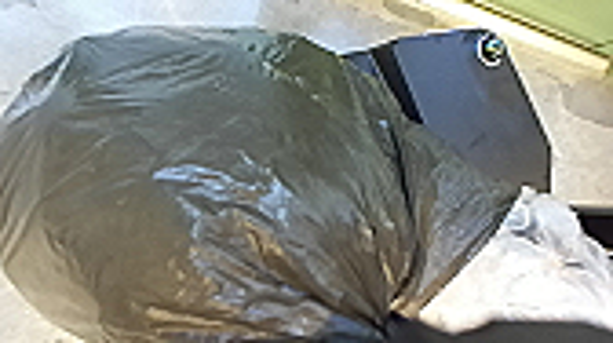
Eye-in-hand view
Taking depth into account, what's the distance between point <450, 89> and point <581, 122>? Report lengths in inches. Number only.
36.1
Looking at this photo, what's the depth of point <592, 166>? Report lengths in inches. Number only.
43.2
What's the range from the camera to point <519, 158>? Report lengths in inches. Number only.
22.2
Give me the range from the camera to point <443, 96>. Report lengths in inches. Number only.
21.4
